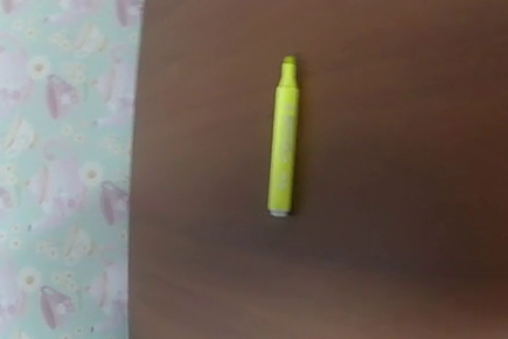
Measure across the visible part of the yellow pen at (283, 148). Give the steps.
Physical size ≈ 12.4 cm
Opposite edges: (279, 217), (290, 56)
Size in the image = sqrt((290 - 279)^2 + (217 - 56)^2) = 161 px
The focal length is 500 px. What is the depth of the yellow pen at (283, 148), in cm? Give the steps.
Distance = focal length * physical size / size in the image = 500 * 12.4 / 161 = 38.5 cm
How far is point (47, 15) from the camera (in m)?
0.647
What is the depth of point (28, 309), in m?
0.670
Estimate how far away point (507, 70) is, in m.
0.229
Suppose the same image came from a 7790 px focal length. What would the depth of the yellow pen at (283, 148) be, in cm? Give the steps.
Distance = focal length * physical size / size in the image = 7790 * 12.4 / 161 = 600.0 cm
